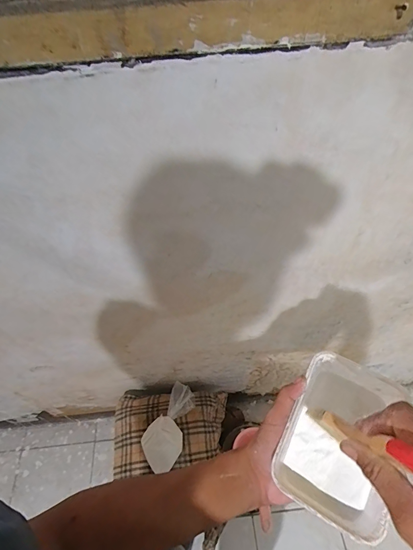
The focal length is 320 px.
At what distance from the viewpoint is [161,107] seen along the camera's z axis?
1.265 ft

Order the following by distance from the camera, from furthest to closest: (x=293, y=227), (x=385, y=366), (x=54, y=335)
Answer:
(x=385, y=366), (x=54, y=335), (x=293, y=227)

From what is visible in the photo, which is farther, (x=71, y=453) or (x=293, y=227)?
(x=71, y=453)

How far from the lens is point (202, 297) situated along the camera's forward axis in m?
0.71

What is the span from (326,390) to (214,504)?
189 millimetres

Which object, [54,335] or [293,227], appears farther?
[54,335]

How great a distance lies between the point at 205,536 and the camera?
1.03m

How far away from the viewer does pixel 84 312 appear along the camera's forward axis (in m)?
0.71

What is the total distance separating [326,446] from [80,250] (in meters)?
0.46

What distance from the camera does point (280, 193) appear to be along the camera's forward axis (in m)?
0.50

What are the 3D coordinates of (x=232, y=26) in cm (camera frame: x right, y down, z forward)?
(2.8, -26.0, 33.2)

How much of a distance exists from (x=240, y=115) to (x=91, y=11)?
188 millimetres

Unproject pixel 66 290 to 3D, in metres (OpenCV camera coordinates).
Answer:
(-0.278, 0.031, 0.630)

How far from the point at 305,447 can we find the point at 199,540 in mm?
945

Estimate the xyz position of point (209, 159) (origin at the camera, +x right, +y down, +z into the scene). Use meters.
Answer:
(0.005, -0.159, 0.440)

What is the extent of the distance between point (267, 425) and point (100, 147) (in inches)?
15.84

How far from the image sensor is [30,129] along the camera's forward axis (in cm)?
38.0

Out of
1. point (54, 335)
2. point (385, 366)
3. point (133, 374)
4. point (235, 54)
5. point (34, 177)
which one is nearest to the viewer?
point (235, 54)

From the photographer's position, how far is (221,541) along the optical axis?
1.06 meters

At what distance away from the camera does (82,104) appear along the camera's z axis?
0.37 metres

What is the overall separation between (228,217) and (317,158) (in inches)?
6.37

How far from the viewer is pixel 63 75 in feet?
1.15

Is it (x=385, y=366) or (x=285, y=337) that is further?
(x=385, y=366)
